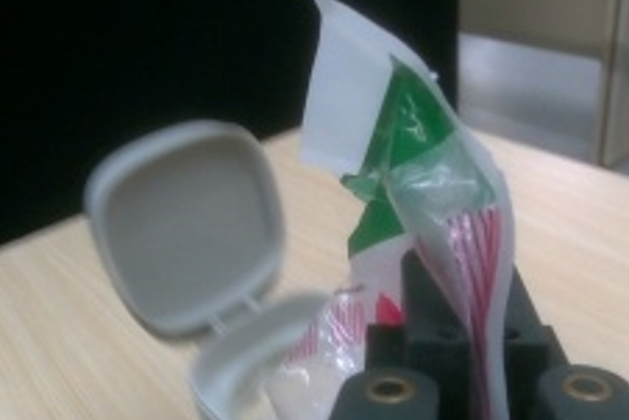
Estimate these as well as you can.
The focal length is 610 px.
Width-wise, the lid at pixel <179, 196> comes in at 7 centimeters.
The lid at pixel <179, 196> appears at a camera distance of 22 centimeters.
